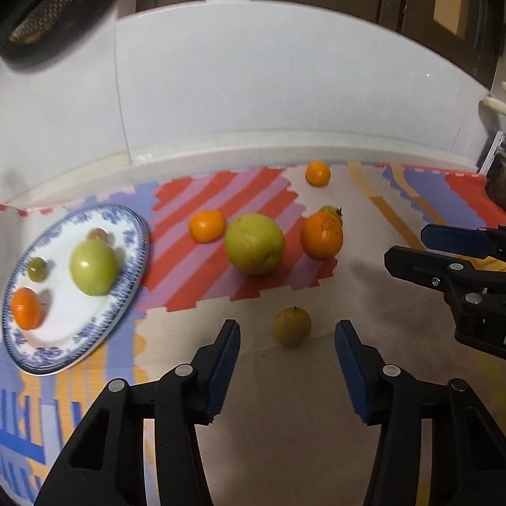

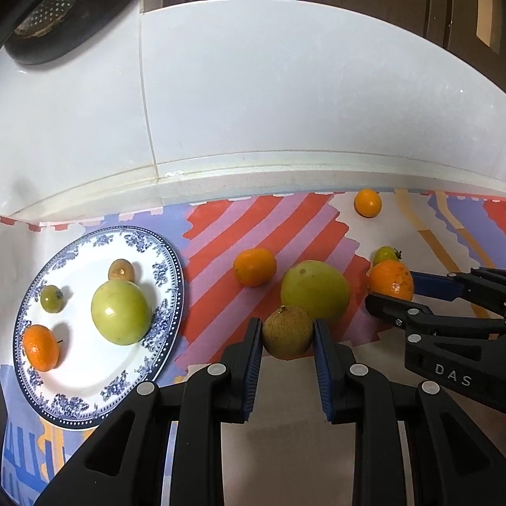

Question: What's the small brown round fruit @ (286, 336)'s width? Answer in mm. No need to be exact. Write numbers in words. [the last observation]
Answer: twenty-three millimetres

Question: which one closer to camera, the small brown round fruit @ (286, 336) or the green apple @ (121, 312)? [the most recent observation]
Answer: the small brown round fruit

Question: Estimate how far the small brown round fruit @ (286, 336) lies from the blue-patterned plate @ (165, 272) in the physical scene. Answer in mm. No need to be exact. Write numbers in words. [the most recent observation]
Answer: one hundred forty millimetres

